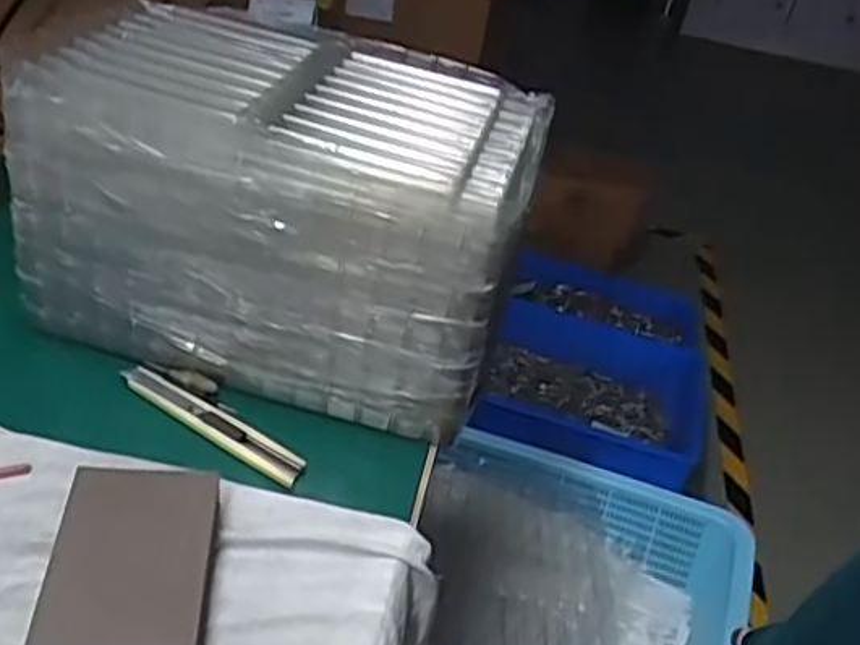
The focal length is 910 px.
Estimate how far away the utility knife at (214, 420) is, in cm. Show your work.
Opposite edges: (126, 370), (298, 478)
Actual span across the view ≈ 11.6 cm
Span in the image = √((298 − 126)² + (478 − 370)²) = 203 px
Distance from the camera = focal length × actual span ÷ span in the image = 910 × 11.6 ÷ 203 = 52.0 cm
